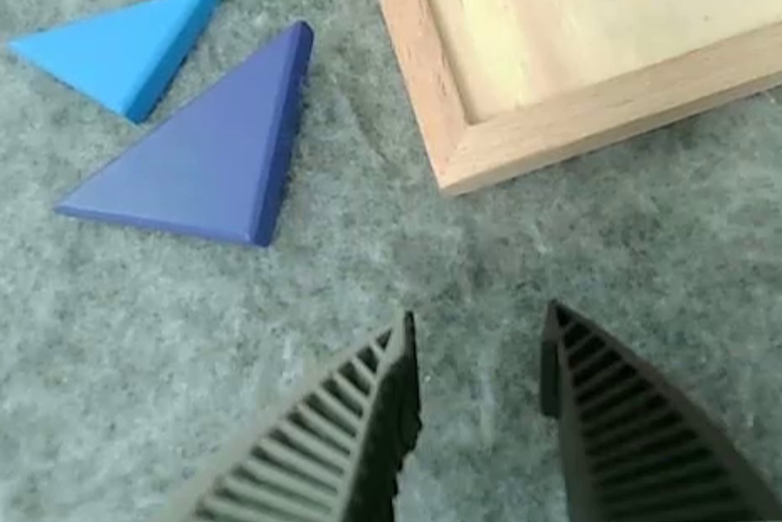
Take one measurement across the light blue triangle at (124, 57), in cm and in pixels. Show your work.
Real size ≈ 2.4 cm
Edges: (111, 12), (143, 121)
Size in the image = √((143 − 111)² + (121 − 12)²) = 114 px
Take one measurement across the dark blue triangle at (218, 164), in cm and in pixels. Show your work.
Real size ≈ 3.2 cm
Edges: (178, 111), (272, 234)
Size in the image = √((272 − 178)² + (234 − 111)²) = 155 px
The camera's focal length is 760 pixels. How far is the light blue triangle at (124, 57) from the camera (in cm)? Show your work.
Distance = focal length × real size ÷ size in the image = 760 × 2.4 ÷ 114 = 16.0 cm
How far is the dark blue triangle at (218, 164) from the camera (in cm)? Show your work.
Distance = focal length × real size ÷ size in the image = 760 × 3.2 ÷ 155 = 15.7 cm
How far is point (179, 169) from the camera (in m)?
0.151
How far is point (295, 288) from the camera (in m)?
0.150
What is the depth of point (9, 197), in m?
0.162
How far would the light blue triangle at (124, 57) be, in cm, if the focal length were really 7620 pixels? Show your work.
Distance = focal length × real size ÷ size in the image = 7620 × 2.4 ÷ 114 = 160.4 cm
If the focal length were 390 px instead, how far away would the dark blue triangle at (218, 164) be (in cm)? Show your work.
Distance = focal length × real size ÷ size in the image = 390 × 3.2 ÷ 155 = 8.1 cm
